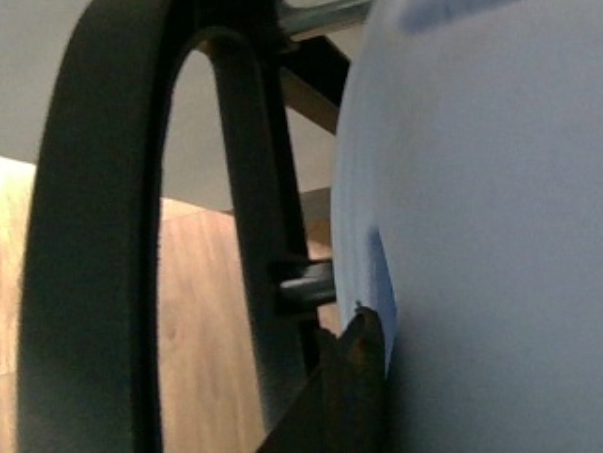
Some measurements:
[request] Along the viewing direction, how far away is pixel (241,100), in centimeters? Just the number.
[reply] 15.8
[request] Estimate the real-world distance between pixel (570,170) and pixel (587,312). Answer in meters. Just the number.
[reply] 0.016
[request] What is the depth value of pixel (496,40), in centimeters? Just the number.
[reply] 8.8
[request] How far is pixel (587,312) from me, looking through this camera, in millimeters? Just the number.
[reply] 72
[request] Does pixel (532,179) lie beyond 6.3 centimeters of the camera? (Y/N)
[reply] Y
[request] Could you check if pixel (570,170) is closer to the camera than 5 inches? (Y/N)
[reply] Y
